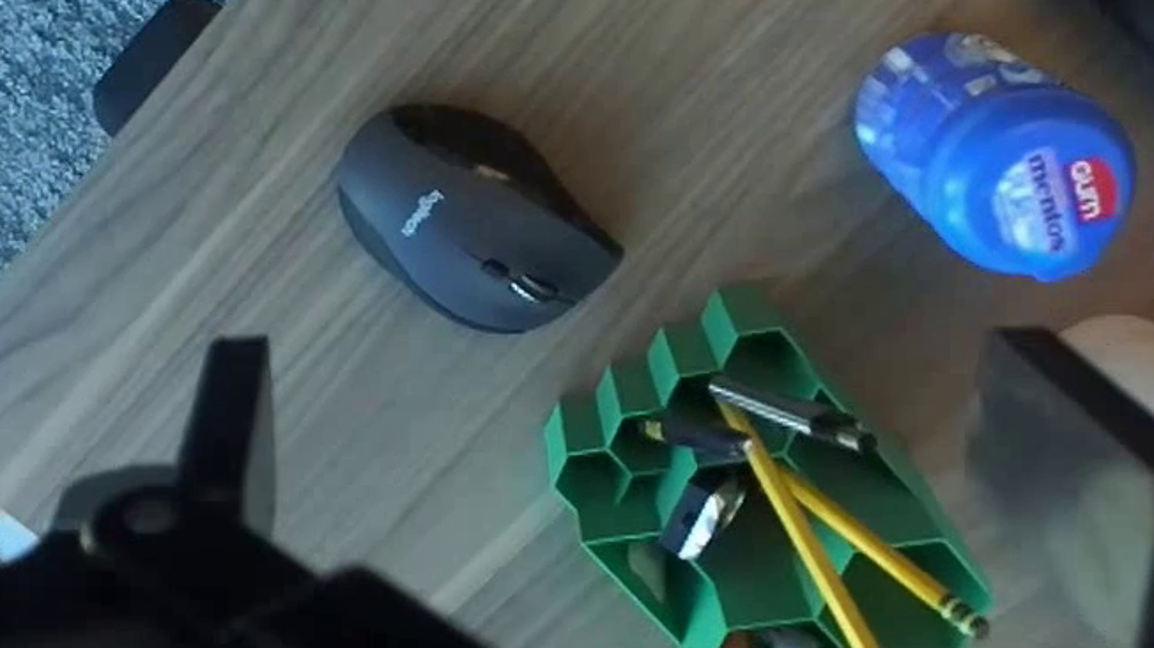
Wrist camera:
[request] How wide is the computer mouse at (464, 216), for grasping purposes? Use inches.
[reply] 2.6 in
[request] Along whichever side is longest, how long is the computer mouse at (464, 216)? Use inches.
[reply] 3.9 in
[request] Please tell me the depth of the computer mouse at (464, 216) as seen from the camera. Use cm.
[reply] 45.0 cm
